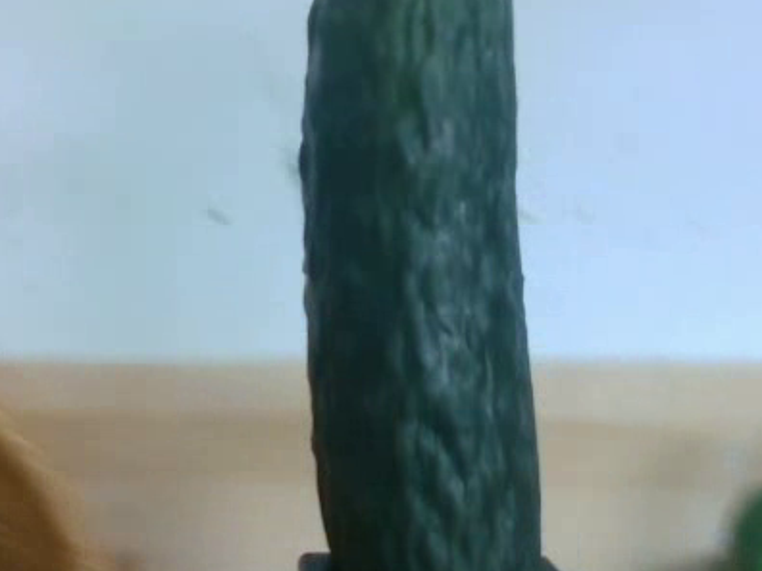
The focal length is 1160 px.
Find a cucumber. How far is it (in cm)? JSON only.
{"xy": [424, 443], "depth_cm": 14.1}
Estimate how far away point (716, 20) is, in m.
0.43
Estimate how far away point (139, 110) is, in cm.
44.8
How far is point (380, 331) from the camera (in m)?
0.14
